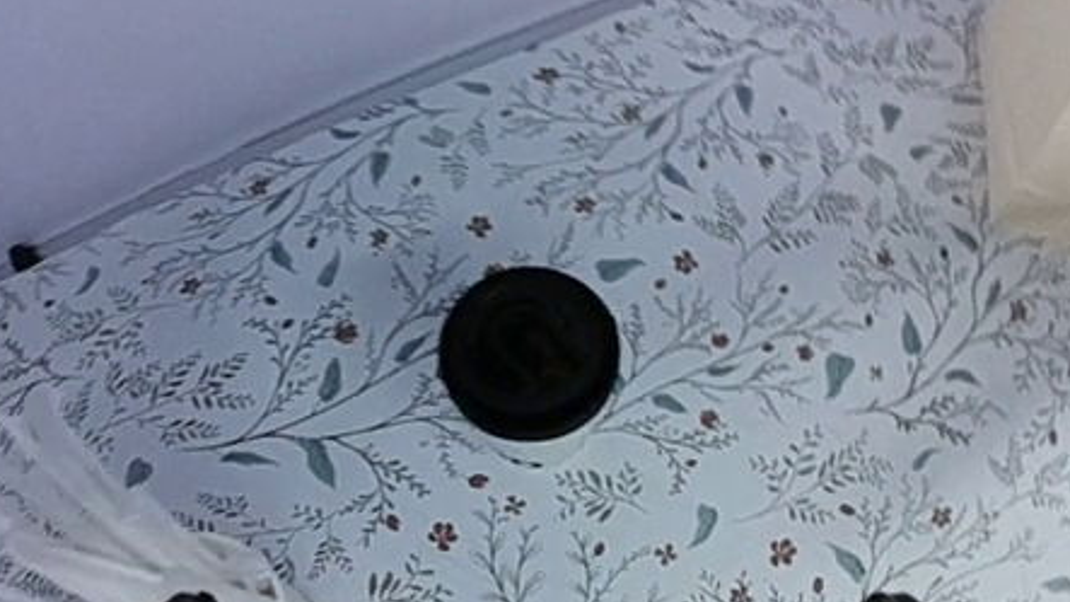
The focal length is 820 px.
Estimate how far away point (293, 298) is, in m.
0.54
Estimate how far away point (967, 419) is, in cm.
47.2
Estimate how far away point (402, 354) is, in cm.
52.0
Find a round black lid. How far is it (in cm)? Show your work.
Position in the image: (527, 344)
Edge pixels: (440, 355), (617, 355)
Apparent size = 617 − 440 = 177 px
Physical size ≈ 8.4 cm
Depth = focal length × physical size ÷ apparent size = 820 × 8.4 ÷ 177 = 38.9 cm
